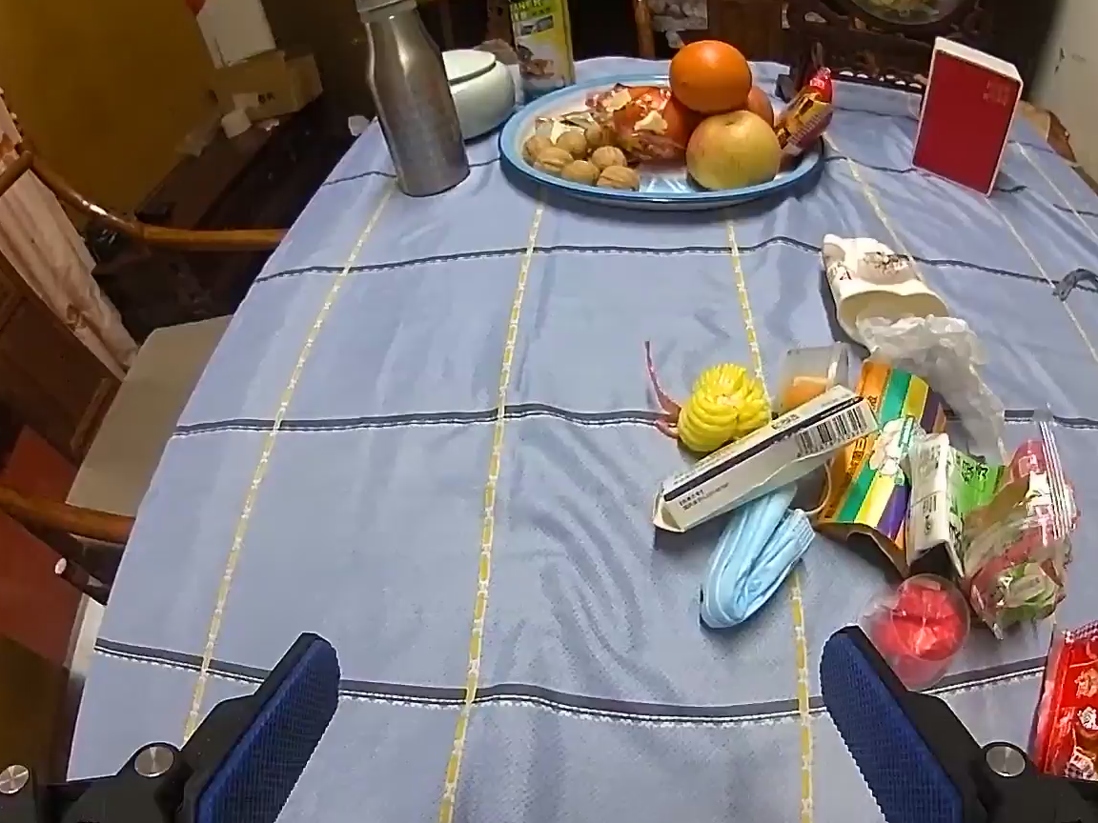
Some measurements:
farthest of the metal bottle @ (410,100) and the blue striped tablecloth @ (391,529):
the metal bottle
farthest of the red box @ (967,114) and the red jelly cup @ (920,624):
the red box
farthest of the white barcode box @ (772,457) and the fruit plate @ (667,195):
the fruit plate
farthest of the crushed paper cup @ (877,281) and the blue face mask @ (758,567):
the crushed paper cup
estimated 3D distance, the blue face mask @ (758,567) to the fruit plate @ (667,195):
0.308 metres
